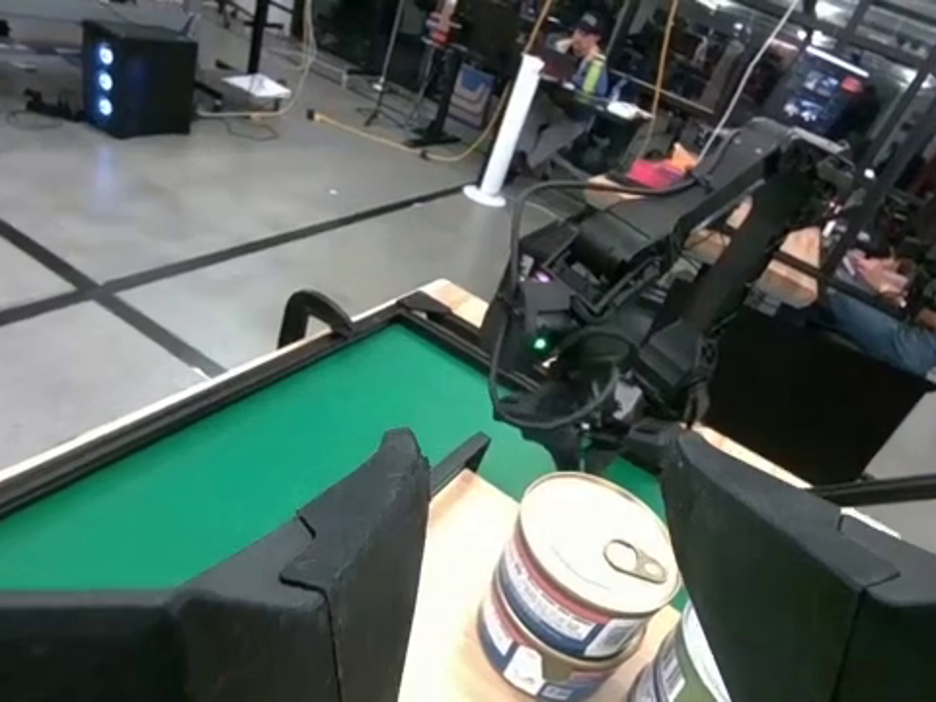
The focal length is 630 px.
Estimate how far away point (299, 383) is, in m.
0.726
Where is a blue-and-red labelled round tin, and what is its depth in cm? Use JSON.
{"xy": [585, 568], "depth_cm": 30.0}
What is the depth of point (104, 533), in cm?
49.5
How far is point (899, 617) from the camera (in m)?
0.052
